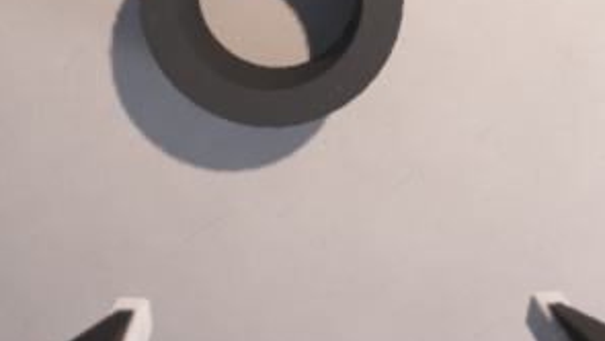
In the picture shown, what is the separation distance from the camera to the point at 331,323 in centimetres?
34.6

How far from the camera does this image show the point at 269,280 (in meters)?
0.336

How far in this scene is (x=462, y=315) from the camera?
342mm

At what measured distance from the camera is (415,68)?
0.948 ft

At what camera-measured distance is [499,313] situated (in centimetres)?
34.1

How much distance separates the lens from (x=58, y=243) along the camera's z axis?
1.087ft

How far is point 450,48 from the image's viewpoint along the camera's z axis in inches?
11.20

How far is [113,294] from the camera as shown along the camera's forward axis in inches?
13.52
